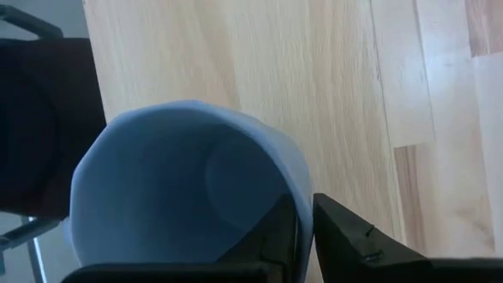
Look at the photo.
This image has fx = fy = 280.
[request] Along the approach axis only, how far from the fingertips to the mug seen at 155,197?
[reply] The along-axis distance from the fingertips to the mug seen at 155,197 works out to 0.022 m.
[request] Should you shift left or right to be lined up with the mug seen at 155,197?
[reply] The mug seen at 155,197 is positioned to the gripper's left.
